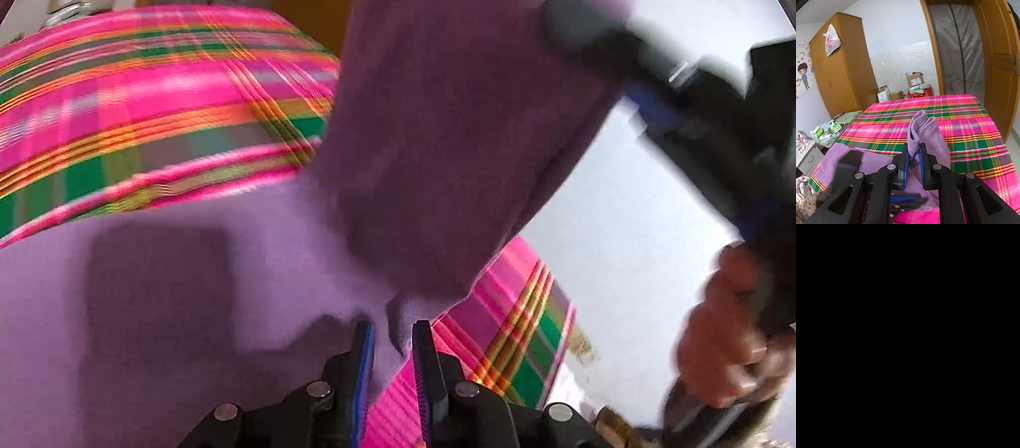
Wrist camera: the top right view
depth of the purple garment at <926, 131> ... 13.2 centimeters.
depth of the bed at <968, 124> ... 36.8 centimeters.
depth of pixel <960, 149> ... 28.1 centimeters.
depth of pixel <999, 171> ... 16.5 centimeters.
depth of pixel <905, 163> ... 7.9 centimeters.
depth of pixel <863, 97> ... 132.7 centimeters.
